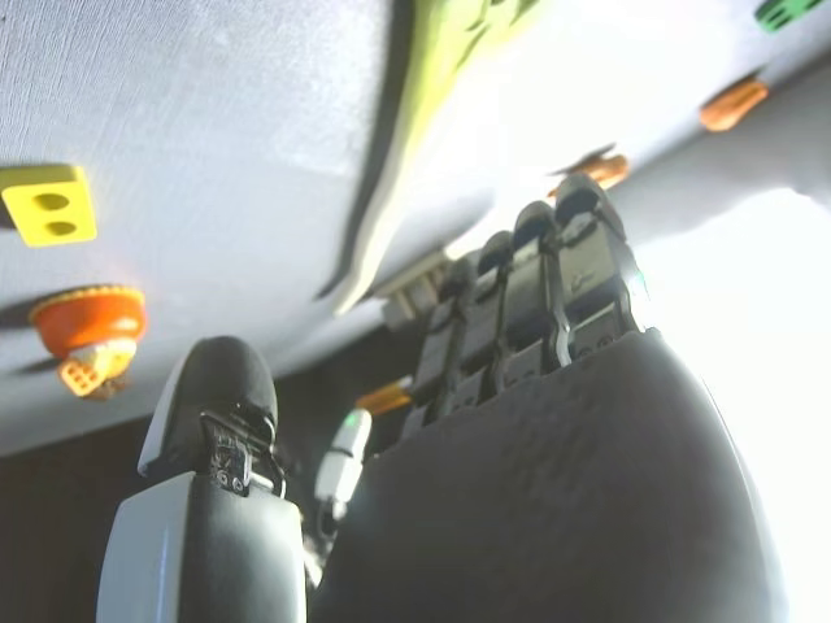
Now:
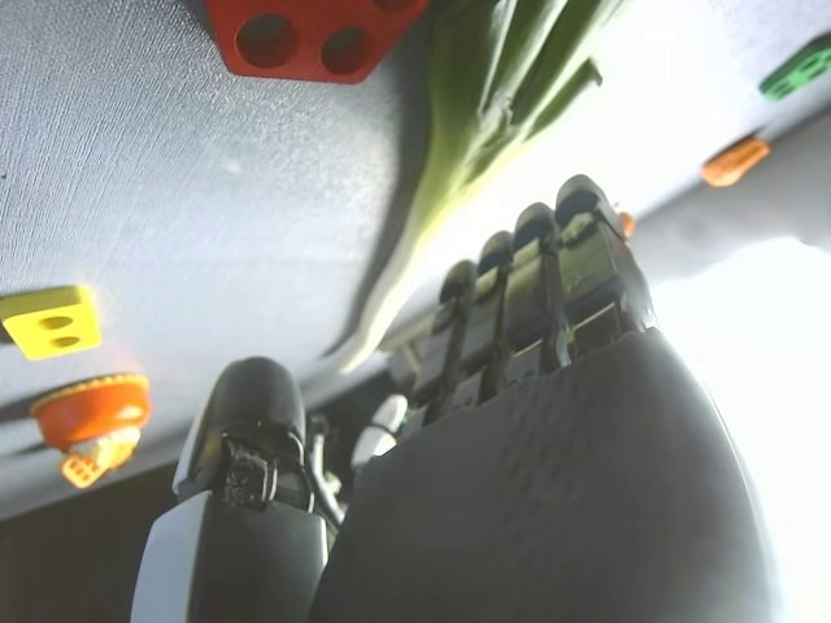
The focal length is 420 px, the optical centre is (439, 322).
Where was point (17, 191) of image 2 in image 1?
[16, 38]
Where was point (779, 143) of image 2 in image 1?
[779, 88]
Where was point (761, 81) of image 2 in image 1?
[757, 7]
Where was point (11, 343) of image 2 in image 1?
[11, 227]
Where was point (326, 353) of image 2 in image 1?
[321, 293]
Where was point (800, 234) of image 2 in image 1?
[800, 187]
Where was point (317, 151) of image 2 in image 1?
[303, 29]
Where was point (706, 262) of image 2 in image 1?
[702, 214]
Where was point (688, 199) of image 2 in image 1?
[688, 146]
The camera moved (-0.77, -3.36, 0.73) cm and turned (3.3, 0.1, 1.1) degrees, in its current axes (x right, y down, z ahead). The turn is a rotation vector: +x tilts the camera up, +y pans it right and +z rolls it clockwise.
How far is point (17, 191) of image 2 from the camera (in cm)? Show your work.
Match in image 1: (16, 38)
Lens distortion: too large to triangulate
Depth by eye ≈ 10.2 cm
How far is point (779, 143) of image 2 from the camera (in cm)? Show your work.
Match in image 1: (779, 88)
Lens distortion: small
Corrected for the turn = (779, 88) rotated by (-3.3, -0.1, -1.1) degrees = (763, 113)
Parallax in y = 113 − 143 = -30 px
Pixels from centre = 113 − 322 = -209 px
Depth = (focal length × move down − pixels from centre × move ahead) / parallax = (420 × (-3.36) − (-209) × 0.73) / (-30) = (-1411.2 − (-152.57)) / (-30) = -1258.63 / (-30) = 42.0 cm
